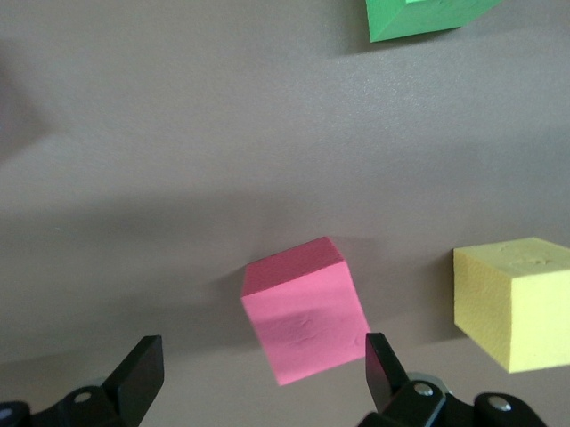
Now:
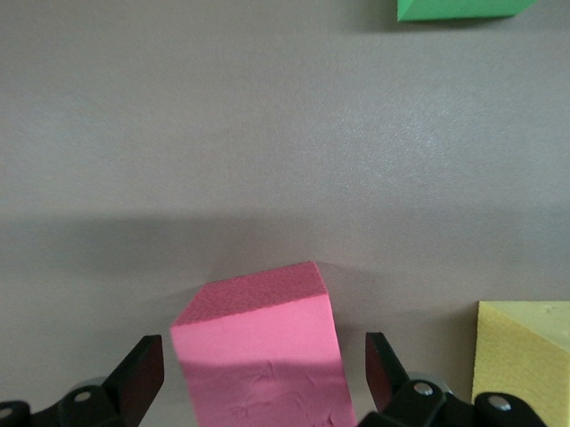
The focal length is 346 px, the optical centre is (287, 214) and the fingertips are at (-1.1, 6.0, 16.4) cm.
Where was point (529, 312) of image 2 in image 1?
[488, 252]
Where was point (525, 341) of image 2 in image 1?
[484, 273]
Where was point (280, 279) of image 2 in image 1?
[307, 253]
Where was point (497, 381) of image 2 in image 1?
[469, 304]
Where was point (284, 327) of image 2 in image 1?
[318, 287]
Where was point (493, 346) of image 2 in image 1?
[465, 280]
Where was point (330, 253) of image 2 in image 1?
[339, 228]
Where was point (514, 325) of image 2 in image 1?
[476, 263]
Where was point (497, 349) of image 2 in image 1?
[467, 281]
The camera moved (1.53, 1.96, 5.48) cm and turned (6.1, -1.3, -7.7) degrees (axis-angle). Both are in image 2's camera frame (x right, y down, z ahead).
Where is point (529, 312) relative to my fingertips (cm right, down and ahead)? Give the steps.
Match in image 1: (488, 252)
Lens distortion: small
With the camera's turn undone = (488, 252) rotated by (-6.1, 1.3, 7.7) degrees = (494, 319)
Shift in x = 494 - 529 = -35 px
Pixels from centre = 494 - 287 = 207 px
Depth = (focal length × move right - pixels from centre × move ahead) / shift = (346 × 1.53 - 207 × 5.48) / (-35) = (529.38 - 1134.36) / (-35) = -604.98 / (-35) = 17.3 cm
Right of the camera ≈ 12.3 cm
Down from the camera ≈ 4.9 cm
Offset = (right, down, depth) - fingertips = (12.3, 4.9, 17.3) - (-1.1, 6.0, 16.4) = (13.4, -1.1, 0.9) cm
Between the fingers? no
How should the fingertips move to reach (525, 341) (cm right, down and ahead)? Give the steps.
Match in image 1: (484, 273)
Lens distortion: small
With the camera's turn undone = (484, 273) rotated by (-6.1, 1.3, 7.7) degrees = (488, 341)
Shift in x = 488 - 525 = -37 px
Pixels from centre = 488 - 287 = 201 px
Depth = (focal length × move right - pixels from centre × move ahead) / shift = (346 × 1.53 - 201 × 5.48) / (-37) = (529.38 - 1101.48) / (-37) = -572.1 / (-37) = 15.5 cm
Right of the camera ≈ 10.9 cm
Down from the camera ≈ 5.7 cm
Offset = (right, down, depth) - fingertips = (10.9, 5.7, 15.5) - (-1.1, 6.0, 16.4) = (12.0, -0.3, -0.9) cm
Between the fingers? no
